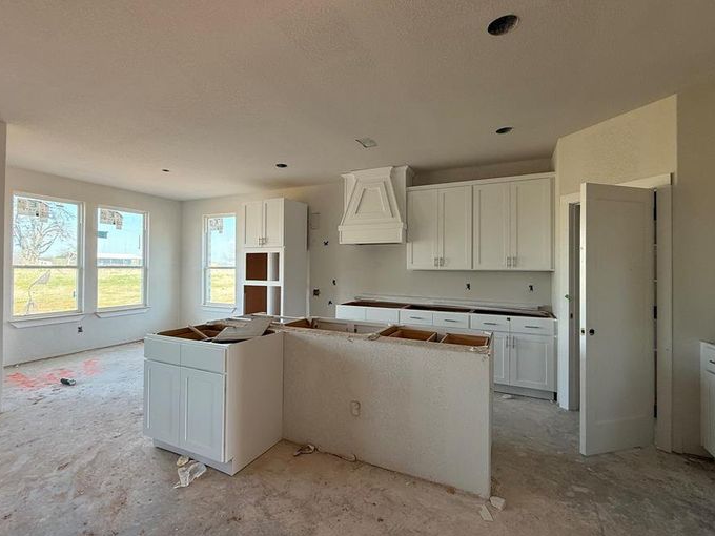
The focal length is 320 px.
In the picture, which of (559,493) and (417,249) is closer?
(559,493)

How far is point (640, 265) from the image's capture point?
2613mm

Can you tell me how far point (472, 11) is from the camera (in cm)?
165

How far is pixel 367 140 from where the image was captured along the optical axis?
133 inches

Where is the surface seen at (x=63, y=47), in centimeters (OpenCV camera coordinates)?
(-177, -133, 186)

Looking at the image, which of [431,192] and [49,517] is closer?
[49,517]

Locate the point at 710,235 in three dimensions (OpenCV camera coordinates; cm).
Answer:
(258, -24, 247)

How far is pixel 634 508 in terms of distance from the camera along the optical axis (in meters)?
1.96

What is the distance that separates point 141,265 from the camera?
5788 millimetres

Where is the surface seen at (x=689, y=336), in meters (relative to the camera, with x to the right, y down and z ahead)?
(2.47, 0.51, 2.52)

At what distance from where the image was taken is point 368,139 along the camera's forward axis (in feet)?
11.0

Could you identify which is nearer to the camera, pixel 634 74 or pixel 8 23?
pixel 8 23

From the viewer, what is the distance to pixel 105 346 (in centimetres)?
521

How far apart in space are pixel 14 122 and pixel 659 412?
6.06 metres

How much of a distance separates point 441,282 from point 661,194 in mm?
2435

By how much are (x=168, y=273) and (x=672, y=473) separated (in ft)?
23.7

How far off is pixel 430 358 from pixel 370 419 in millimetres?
642

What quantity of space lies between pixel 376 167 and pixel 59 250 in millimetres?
4818

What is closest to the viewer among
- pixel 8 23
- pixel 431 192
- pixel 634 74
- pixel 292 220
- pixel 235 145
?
pixel 8 23

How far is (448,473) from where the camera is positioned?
2109 millimetres

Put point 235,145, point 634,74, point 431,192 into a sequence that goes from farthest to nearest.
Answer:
point 431,192, point 235,145, point 634,74

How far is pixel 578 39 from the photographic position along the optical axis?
1874mm

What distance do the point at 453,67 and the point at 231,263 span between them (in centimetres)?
511
